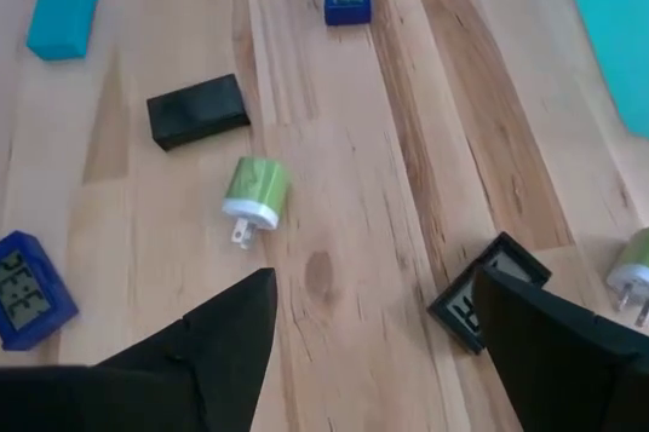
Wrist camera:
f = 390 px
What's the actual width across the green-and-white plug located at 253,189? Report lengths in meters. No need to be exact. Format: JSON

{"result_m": 0.03}

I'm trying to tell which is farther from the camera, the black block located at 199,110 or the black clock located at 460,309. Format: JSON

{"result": "black block"}

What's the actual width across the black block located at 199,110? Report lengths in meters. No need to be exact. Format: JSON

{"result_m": 0.04}

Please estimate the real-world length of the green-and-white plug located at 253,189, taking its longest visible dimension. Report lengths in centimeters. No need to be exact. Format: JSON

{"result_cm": 5}

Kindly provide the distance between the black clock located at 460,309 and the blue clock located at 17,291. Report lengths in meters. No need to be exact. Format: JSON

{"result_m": 0.25}

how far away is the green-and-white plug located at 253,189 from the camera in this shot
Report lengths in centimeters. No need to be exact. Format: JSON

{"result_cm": 22}

